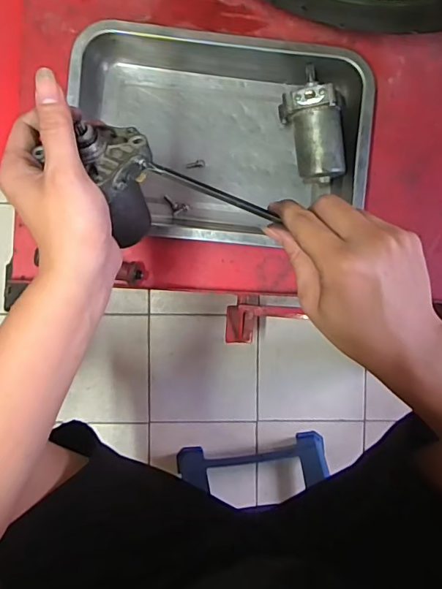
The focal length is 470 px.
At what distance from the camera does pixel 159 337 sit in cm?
84.9

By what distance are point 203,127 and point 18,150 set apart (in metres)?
0.25

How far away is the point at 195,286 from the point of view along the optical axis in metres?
0.53

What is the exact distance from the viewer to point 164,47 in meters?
0.51

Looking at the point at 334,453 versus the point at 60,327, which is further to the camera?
the point at 334,453

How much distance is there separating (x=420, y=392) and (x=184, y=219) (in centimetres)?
30.9

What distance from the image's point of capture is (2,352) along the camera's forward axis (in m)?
0.30

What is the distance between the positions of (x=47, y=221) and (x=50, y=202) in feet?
0.04

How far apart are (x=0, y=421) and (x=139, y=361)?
550 mm

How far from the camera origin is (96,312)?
334 mm

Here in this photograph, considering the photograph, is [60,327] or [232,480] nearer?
[60,327]

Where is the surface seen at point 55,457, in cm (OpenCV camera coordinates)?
(-15.8, 15.6, 45.0)

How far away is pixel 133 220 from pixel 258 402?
1.872 ft

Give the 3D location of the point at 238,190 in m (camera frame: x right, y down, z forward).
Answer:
(0.019, -0.116, 0.523)

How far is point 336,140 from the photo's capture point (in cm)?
47.8

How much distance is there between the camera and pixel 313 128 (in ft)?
1.57

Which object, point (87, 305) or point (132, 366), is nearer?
point (87, 305)

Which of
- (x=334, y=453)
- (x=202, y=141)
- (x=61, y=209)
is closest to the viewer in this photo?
(x=61, y=209)

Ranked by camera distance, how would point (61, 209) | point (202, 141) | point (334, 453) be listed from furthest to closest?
point (334, 453), point (202, 141), point (61, 209)

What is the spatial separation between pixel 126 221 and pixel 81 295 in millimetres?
75

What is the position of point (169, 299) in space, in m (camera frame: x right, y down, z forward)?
(-0.092, 0.009, 0.843)

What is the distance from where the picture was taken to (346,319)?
0.30 metres

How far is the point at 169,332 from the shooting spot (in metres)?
0.85
